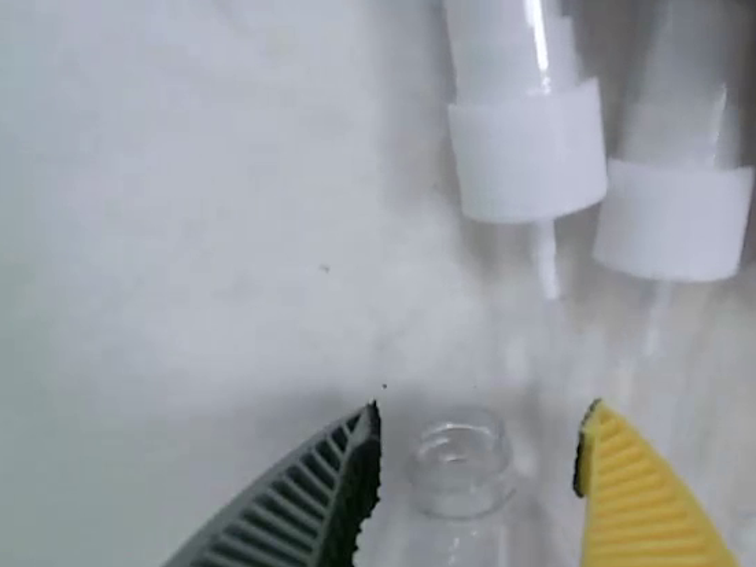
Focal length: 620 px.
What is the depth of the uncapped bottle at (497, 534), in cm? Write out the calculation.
True size ≈ 4.2 cm
Opposite edges: (399, 534), (552, 534)
Size in pixels = 552 - 399 = 153 px
Depth = focal length × true size / size in pixels = 620 × 4.2 / 153 = 17.0 cm
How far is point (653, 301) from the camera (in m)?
0.138
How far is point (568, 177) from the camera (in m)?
0.109
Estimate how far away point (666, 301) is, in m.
0.138
